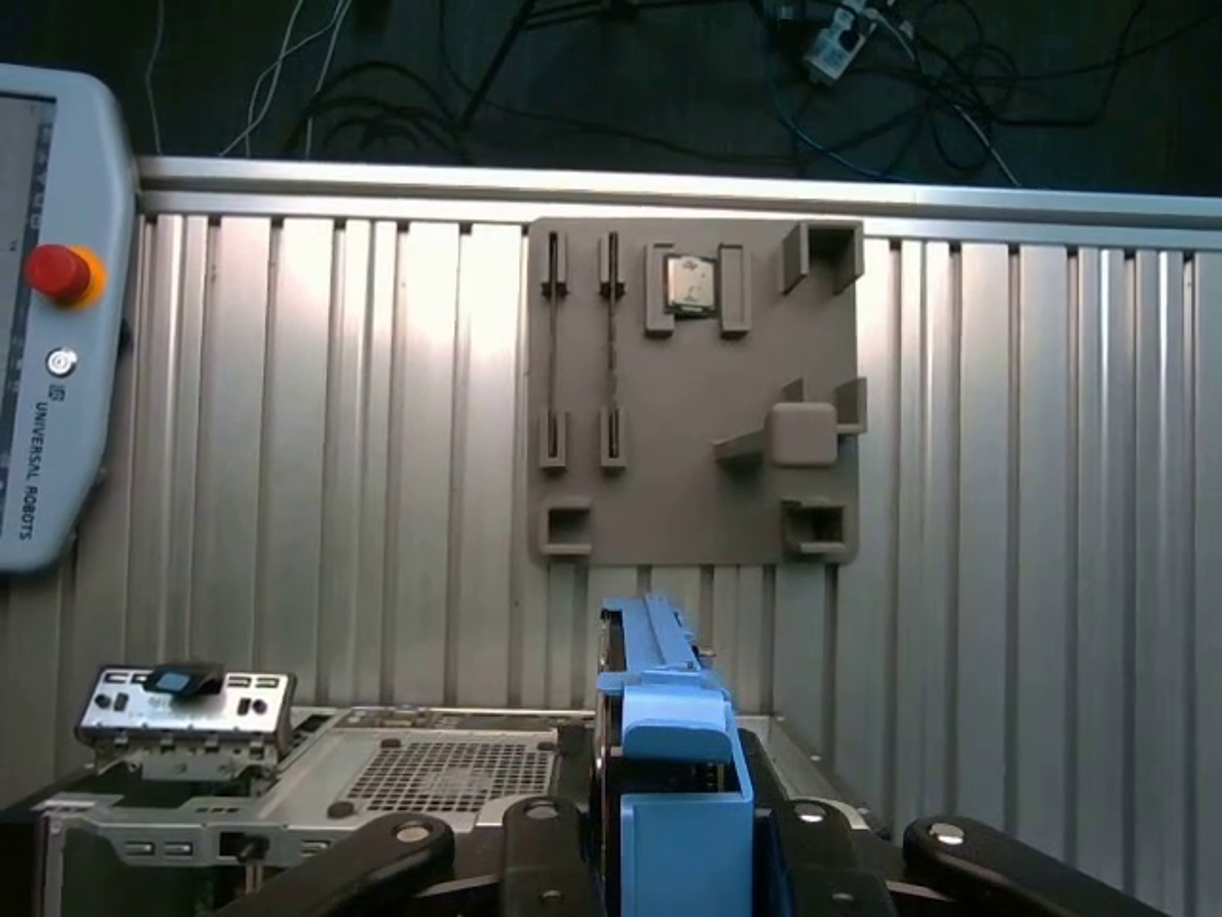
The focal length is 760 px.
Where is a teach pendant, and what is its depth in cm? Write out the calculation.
Pixel: (58, 325)
Edge pixels: (68, 73), (68, 543)
Size in pixels = 543 - 73 = 470 px
True size: about 27.7 cm
Depth = focal length * true size / size in pixels = 760 * 27.7 / 470 = 44.8 cm
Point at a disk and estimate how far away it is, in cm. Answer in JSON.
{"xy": [659, 717], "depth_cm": 12.0}
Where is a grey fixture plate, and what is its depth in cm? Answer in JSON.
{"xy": [688, 383], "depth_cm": 47.3}
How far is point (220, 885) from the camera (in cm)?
44.1
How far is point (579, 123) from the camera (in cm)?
131.4
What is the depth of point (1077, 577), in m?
0.484
